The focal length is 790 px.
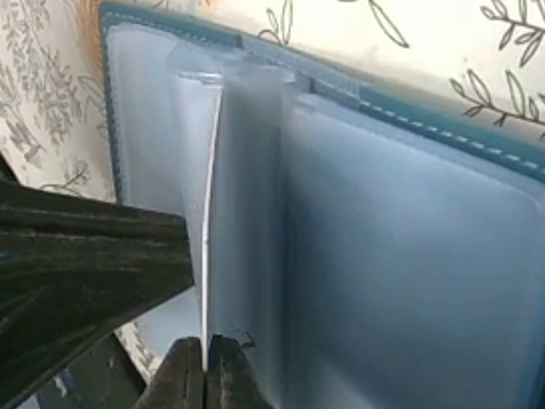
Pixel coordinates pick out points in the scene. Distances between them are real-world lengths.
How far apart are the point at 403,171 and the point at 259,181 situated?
38 millimetres

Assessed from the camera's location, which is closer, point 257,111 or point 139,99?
point 257,111

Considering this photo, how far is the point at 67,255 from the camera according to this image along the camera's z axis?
168 mm

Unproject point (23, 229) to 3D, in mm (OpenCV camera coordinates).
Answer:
(-55, 6, 170)

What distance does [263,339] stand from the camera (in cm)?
17.6

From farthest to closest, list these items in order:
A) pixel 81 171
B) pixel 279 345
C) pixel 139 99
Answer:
1. pixel 81 171
2. pixel 139 99
3. pixel 279 345

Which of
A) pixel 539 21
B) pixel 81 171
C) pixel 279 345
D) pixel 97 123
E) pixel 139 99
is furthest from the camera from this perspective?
pixel 81 171

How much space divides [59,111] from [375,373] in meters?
0.168

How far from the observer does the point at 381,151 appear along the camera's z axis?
0.136m

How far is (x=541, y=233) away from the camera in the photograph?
114 millimetres

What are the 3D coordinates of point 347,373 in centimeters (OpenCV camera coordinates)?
(1.5, 3.5, 16.1)

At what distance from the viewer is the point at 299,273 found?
16.4 centimetres

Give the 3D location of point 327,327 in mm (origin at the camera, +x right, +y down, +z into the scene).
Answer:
(11, 25, 162)

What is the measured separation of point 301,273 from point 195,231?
27 mm

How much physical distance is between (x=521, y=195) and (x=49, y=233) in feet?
0.336

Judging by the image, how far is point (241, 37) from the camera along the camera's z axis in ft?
0.555

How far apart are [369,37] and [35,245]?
8.2 centimetres

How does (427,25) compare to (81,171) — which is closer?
(427,25)

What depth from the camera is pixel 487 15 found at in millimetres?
119

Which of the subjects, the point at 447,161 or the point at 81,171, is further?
the point at 81,171

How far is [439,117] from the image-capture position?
0.128 metres

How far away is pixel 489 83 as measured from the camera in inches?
4.78

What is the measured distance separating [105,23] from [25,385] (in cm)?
10.0
